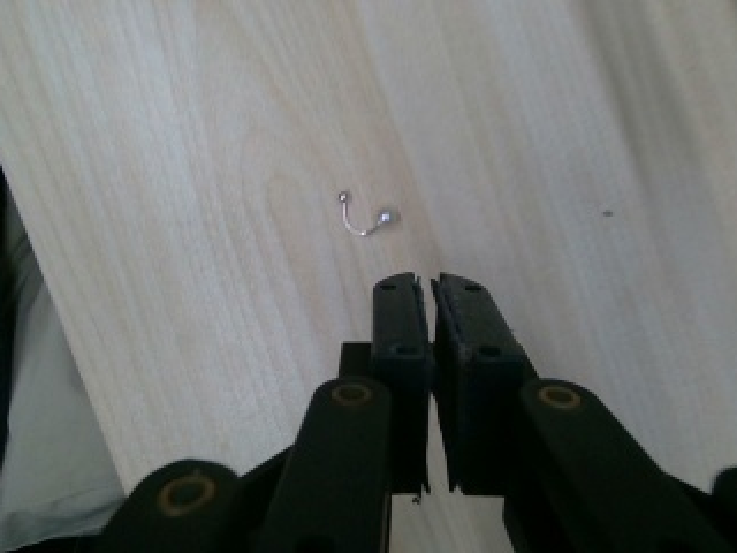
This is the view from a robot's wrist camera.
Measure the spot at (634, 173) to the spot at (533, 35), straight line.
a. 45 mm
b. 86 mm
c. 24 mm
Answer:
a
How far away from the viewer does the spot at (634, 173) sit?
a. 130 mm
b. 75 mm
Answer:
a
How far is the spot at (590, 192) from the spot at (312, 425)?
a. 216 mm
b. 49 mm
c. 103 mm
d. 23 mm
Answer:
c
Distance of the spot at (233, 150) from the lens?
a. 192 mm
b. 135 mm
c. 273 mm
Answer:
b
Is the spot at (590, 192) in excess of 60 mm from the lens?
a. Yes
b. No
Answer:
a
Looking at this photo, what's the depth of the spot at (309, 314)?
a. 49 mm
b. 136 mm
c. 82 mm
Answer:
b
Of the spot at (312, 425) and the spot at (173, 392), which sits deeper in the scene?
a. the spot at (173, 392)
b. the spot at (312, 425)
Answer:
a
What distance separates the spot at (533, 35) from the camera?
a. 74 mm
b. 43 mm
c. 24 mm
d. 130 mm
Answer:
d
